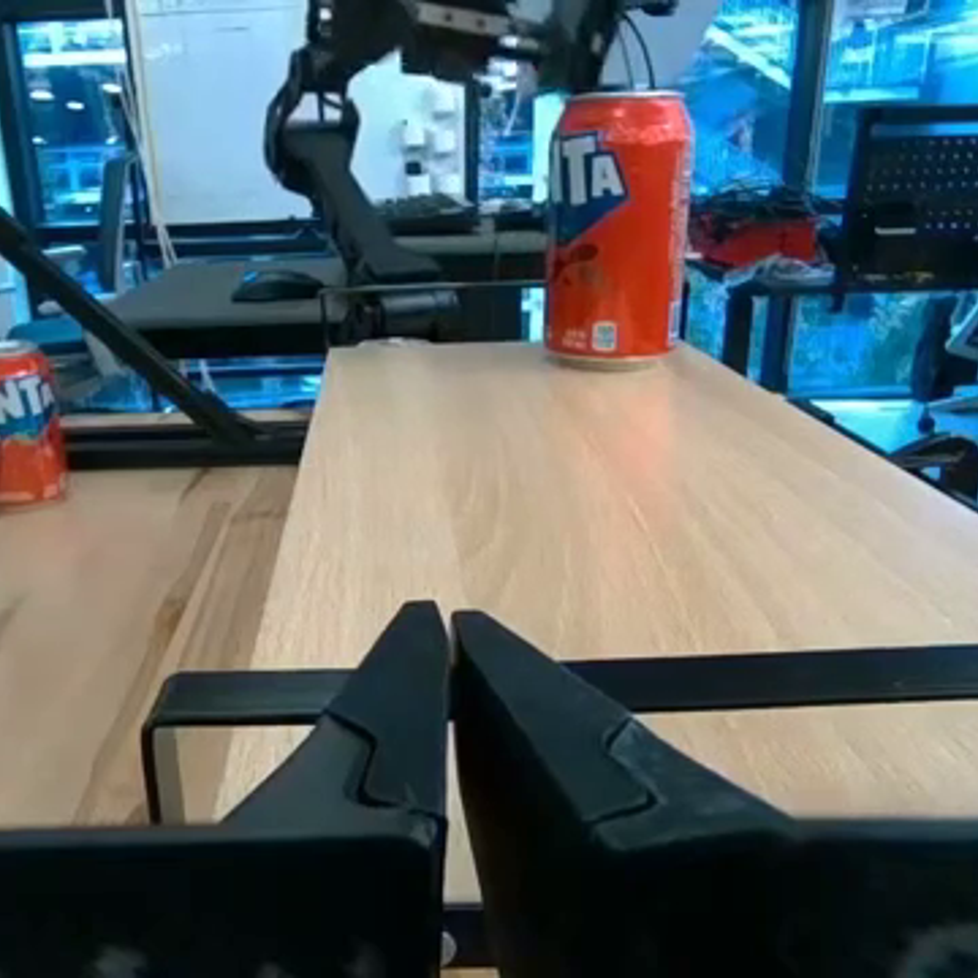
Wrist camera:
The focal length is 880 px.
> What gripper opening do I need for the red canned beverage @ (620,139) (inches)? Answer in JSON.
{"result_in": 2.4}
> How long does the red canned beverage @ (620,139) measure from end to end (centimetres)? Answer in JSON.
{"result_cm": 12.0}
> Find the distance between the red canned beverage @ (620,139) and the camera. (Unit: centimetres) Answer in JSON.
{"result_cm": 38.3}
